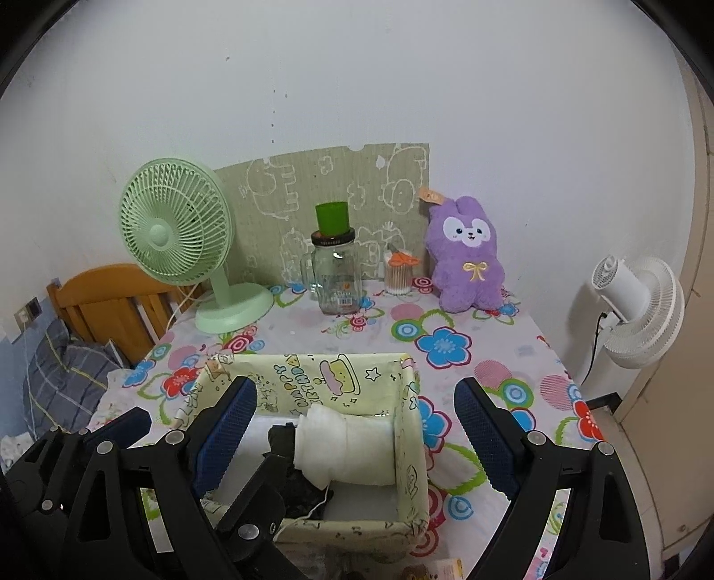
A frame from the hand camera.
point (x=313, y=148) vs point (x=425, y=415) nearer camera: point (x=425, y=415)
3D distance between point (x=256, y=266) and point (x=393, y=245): 12 inches
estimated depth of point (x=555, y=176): 17 inches
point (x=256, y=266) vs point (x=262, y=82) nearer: point (x=262, y=82)
